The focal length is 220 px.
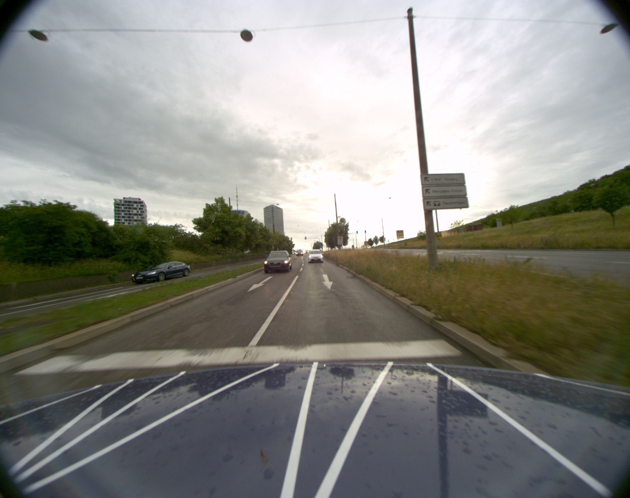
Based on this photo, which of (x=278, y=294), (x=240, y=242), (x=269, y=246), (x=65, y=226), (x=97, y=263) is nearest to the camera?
(x=278, y=294)

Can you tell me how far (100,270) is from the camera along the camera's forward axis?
15142 millimetres

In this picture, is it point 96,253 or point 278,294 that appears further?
point 96,253

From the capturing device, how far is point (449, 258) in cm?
1117

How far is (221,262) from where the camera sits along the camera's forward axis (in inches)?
1281

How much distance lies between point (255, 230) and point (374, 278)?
43.1 metres

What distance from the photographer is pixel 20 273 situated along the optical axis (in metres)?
12.2

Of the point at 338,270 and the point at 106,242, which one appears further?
the point at 106,242

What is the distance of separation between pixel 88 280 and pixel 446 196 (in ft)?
68.4

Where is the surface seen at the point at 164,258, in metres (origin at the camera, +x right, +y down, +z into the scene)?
(-14.14, 0.68, 20.57)

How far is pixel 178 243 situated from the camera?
99.5ft

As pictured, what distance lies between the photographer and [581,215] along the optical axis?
3709 centimetres

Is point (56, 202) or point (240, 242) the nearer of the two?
point (56, 202)

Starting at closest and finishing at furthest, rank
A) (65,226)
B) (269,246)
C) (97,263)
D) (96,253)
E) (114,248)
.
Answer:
1. (65,226)
2. (97,263)
3. (96,253)
4. (114,248)
5. (269,246)

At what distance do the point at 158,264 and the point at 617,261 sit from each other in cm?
2677

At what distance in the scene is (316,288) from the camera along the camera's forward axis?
936 centimetres

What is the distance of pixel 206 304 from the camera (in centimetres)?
741

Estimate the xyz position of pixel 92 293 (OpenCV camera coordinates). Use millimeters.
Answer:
(-13061, 2458, 12938)

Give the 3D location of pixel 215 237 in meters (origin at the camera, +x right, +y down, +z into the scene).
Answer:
(-16.62, -2.24, 36.62)

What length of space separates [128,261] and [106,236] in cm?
257

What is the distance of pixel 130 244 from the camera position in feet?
60.3

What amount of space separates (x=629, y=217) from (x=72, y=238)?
5667cm

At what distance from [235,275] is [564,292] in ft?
45.7
